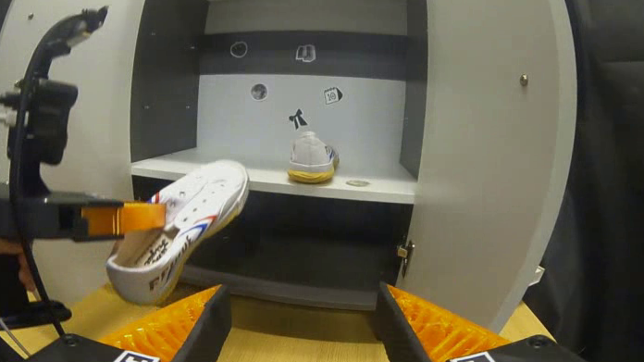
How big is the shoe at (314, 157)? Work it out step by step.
Real size ≈ 6.9 cm
Edge pixels: (291, 154), (338, 162)
Size in the image = √((338 − 291)² + (162 − 154)²) = 48 px
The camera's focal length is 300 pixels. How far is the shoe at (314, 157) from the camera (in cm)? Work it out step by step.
Distance = focal length × real size ÷ size in the image = 300 × 6.9 ÷ 48 = 43.1 cm
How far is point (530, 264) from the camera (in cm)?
12.6
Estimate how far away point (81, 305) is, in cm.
40.8
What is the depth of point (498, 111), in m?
0.177
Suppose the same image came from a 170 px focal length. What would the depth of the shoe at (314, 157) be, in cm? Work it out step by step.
Distance = focal length × real size ÷ size in the image = 170 × 6.9 ÷ 48 = 24.4 cm
